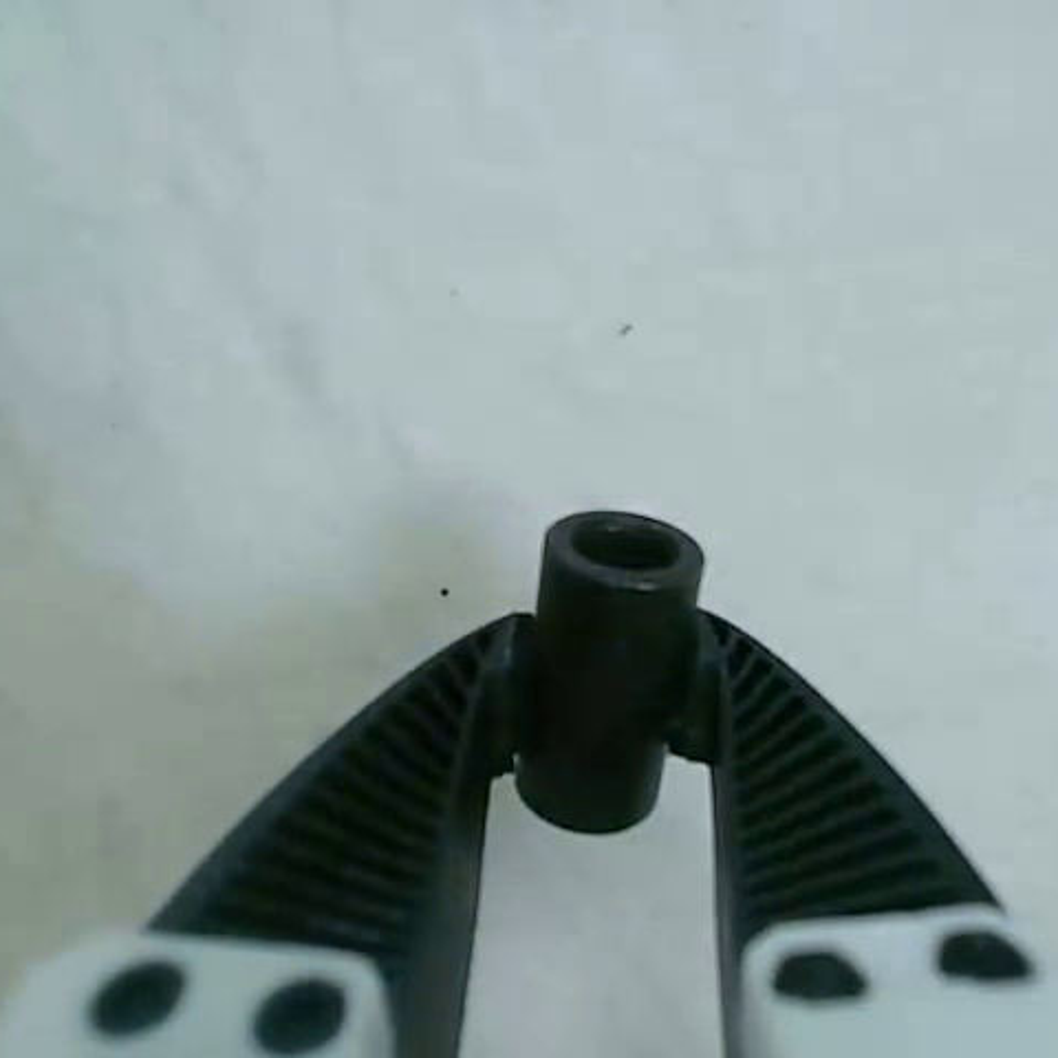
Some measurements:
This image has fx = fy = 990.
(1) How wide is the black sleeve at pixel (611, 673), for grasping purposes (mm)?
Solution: About 23 millimeters
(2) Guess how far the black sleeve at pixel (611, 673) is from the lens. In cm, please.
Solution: About 11.7 centimeters
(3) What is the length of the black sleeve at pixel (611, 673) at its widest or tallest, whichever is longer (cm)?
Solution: About 4.1 centimeters
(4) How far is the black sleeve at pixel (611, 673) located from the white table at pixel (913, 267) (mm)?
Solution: About 88 millimeters
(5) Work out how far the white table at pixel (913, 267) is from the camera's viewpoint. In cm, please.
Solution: About 16.1 centimeters
